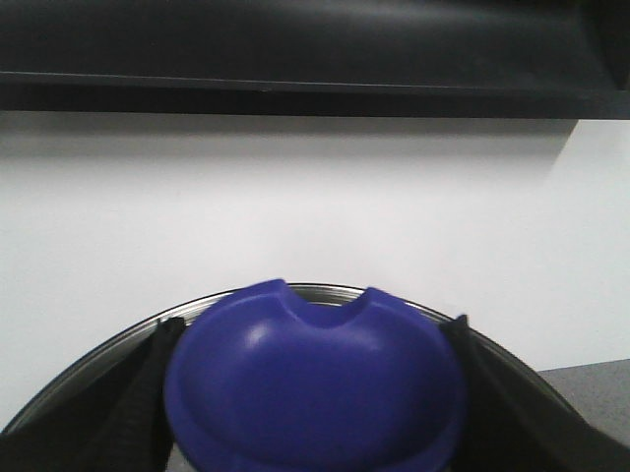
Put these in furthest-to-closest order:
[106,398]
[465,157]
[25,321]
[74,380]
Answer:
[465,157]
[25,321]
[74,380]
[106,398]

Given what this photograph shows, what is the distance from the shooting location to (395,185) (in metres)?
0.441

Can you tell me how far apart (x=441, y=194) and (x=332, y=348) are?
37.3cm

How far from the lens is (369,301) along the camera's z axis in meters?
0.109

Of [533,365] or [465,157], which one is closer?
[465,157]

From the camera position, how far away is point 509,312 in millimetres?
521

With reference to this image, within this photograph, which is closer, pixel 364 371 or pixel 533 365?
pixel 364 371

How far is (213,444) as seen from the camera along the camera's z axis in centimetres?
8.0

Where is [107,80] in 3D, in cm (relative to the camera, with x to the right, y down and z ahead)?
(-12.4, -8.1, 29.1)

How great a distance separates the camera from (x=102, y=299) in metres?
0.409

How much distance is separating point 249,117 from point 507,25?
8.54 inches

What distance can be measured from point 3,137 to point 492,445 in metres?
0.381

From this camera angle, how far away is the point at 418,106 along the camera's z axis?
13.85 inches

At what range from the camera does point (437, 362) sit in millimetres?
98

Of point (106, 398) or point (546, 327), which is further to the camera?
point (546, 327)

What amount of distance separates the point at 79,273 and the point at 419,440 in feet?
1.223

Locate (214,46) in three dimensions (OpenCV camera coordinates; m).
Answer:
(-0.066, -0.111, 0.318)

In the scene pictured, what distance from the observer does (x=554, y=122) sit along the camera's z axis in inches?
18.22

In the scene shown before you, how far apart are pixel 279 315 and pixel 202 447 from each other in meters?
0.033

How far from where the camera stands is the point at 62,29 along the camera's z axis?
29.7 centimetres

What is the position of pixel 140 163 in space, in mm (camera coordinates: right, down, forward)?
(-136, -41, 379)

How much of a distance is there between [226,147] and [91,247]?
135 mm

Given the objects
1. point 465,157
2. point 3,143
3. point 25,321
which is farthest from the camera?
point 465,157
